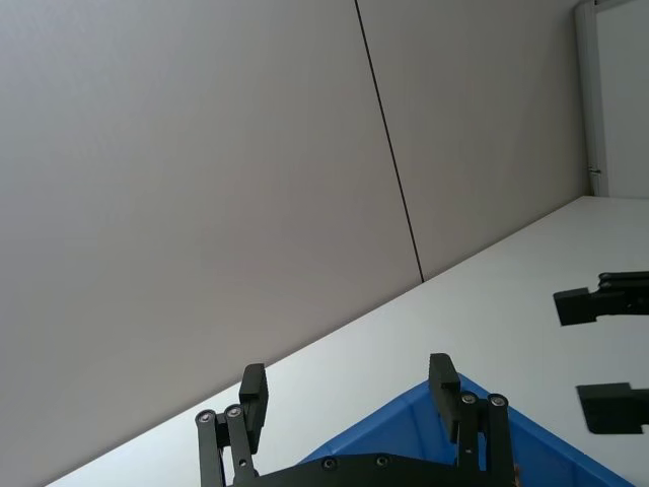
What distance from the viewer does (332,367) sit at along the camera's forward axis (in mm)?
508

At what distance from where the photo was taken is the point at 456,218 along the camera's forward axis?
25.98 inches

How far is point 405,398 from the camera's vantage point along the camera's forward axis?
1.054 feet

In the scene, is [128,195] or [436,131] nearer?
[128,195]

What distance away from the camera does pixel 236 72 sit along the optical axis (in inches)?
18.95

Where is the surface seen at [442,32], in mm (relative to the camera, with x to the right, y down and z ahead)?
(174, -305, 591)

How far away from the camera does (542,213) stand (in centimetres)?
74.1

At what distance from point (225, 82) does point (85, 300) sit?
0.974 ft

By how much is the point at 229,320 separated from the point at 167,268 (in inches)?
4.12

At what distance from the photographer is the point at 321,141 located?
0.541 meters

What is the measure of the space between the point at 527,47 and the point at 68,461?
2.877ft

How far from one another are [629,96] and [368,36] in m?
0.457

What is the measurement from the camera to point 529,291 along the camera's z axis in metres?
0.546

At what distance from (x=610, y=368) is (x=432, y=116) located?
401mm

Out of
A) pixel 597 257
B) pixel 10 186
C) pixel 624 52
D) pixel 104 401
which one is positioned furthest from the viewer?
pixel 624 52

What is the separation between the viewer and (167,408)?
1.633 feet

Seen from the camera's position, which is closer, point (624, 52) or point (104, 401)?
point (104, 401)

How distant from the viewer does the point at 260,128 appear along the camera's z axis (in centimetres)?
50.3

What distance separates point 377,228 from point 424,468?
19.08 inches

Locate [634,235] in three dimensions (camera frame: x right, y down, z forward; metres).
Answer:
(0.462, -0.002, 0.593)

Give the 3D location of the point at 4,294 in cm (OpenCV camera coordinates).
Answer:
(-32.8, 5.8, 40.3)

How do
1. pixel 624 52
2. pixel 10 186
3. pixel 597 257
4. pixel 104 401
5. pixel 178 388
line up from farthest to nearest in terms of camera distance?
pixel 624 52, pixel 597 257, pixel 178 388, pixel 104 401, pixel 10 186
